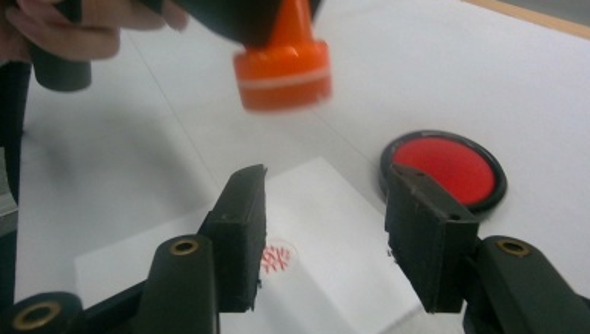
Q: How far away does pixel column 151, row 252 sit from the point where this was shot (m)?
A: Roughly 0.168 meters.
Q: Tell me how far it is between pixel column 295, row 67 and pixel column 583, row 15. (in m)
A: Looks like 1.732 meters.
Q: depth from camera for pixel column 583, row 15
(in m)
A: Its depth is about 1.278 meters.
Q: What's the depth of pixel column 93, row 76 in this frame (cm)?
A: 30.3 centimeters from the camera.
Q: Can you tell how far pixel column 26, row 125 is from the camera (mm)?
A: 253 millimeters from the camera.
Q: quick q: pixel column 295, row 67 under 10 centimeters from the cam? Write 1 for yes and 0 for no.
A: 1
